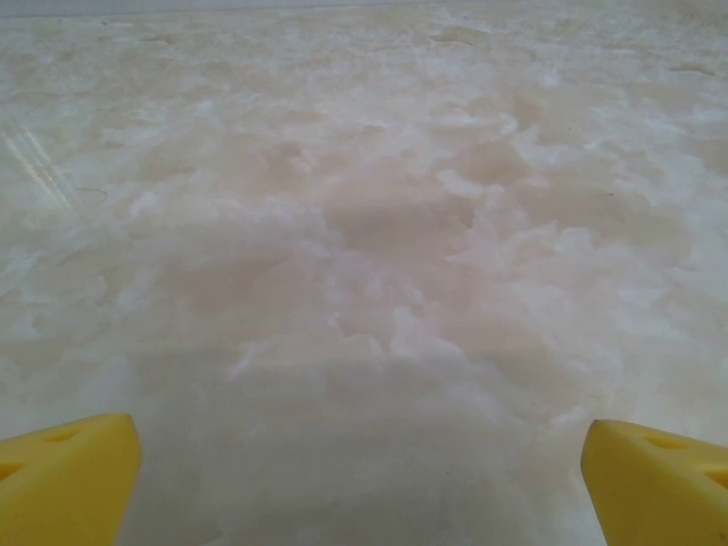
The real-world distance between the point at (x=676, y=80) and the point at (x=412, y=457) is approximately 0.299 m.
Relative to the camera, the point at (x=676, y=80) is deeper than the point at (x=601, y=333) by 0.112 m.
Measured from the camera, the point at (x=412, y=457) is 0.147 m away.
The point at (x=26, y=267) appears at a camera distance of 0.196 m.
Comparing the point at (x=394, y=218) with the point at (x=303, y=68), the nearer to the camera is the point at (x=394, y=218).
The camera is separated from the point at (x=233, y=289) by 0.188 m.
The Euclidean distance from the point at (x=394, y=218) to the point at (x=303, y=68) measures 0.148 m.
